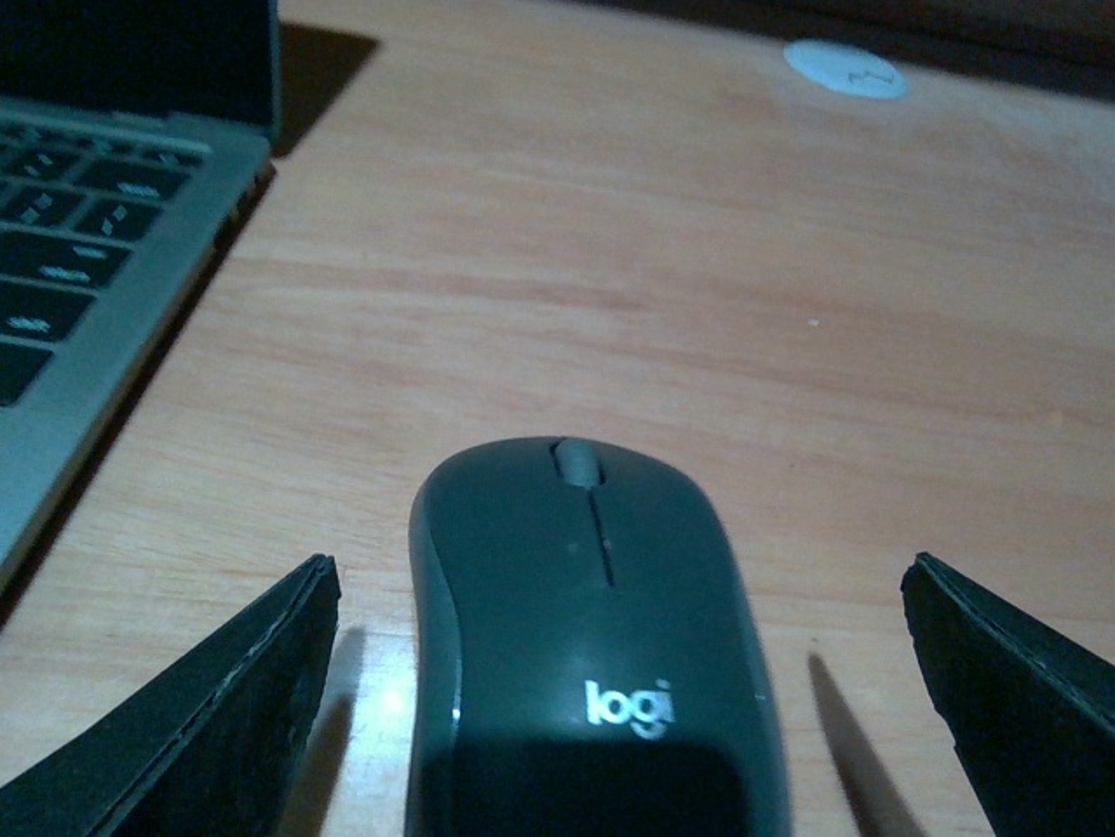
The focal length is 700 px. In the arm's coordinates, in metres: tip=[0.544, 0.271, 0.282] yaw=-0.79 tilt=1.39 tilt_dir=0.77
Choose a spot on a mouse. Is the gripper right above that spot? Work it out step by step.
Mouse: pixel (593, 647)
Where the gripper would land: (610, 590)
Error right in the image ≈ -0.003 m
Error up in the image ≈ -0.010 m
Image right, in the arm's axes = (cos(yaw), sin(yaw)) = (cos(-0.79), sin(-0.79)) = (0.704, -0.710)
Image up, in the arm's axes = (-sin(yaw), cos(yaw)) = (0.710, 0.704)
Move = error right * image right + error up * image up = -0.003 * (0.704, -0.710) + (-0.010) * (0.710, 0.704) = (-0.009, -0.005) m
Target = tip + move = (0.544, 0.271) + (-0.009, -0.005) = (0.535, 0.266) m
Length of the move = sqrt((-0.009)^2 + (-0.005)^2) = 0.010 m
Lined up (within 0.02 m)? 0.010 < 0.02, so yes
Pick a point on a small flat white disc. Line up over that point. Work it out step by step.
Small flat white disc: pixel (845, 67)
Where the gripper would land: (610, 590)
Error right in the image ≈ 0.147 m
Error up in the image ≈ 0.351 m
Image right, in the arm's axes = (cos(yaw), sin(yaw)) = (cos(-0.79), sin(-0.79)) = (0.704, -0.710)
Image up, in the arm's axes = (-sin(yaw), cos(yaw)) = (0.710, 0.704)
Move = error right * image right + error up * image up = 0.147 * (0.704, -0.710) + 0.351 * (0.710, 0.704) = (0.353, 0.143) m
Target = tip + move = (0.544, 0.271) + (0.353, 0.143) = (0.897, 0.414) m
Length of the move = sqrt(0.353^2 + 0.143^2) = 0.381 m
Already lined up (within 0.02 m)? 0.381 >= 0.02, so no
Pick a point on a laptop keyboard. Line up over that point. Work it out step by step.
Laptop keyboard: pixel (79, 281)
Where the gripper would land: (610, 590)
Error right in the image ≈ -0.122 m
Error up in the image ≈ 0.083 m
Image right, in the arm's axes = (cos(yaw), sin(yaw)) = (cos(-0.79), sin(-0.79)) = (0.704, -0.710)
Image up, in the arm's axes = (-sin(yaw), cos(yaw)) = (0.710, 0.704)
Move = error right * image right + error up * image up = -0.122 * (0.704, -0.710) + 0.083 * (0.710, 0.704) = (-0.027, 0.145) m
Target = tip + move = (0.544, 0.271) + (-0.027, 0.145) = (0.517, 0.416) m
Length of the move = sqrt((-0.027)^2 + 0.145^2) = 0.147 m
Already lined up (within 0.02 m)? 0.147 >= 0.02, so no
